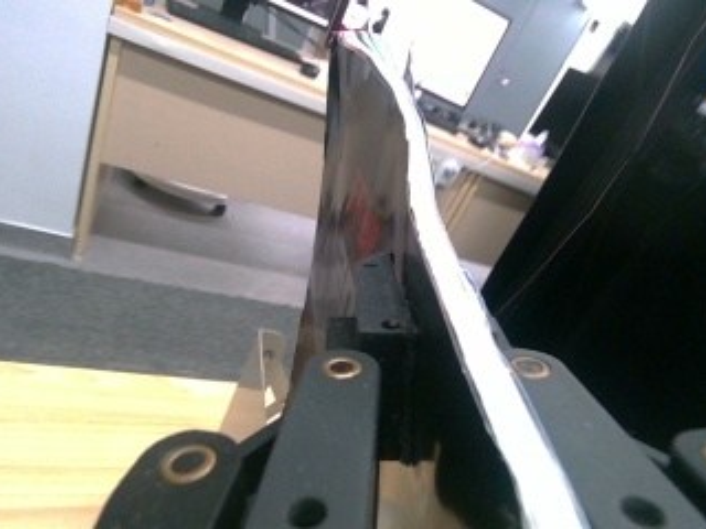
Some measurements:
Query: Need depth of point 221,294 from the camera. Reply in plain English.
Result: It's 5.4 ft away.
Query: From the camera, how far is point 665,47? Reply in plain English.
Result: It's roughly 4.3 ft from the lens.
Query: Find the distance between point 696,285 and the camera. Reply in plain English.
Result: Looks like 4.3 ft.
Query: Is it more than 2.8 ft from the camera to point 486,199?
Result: Yes.
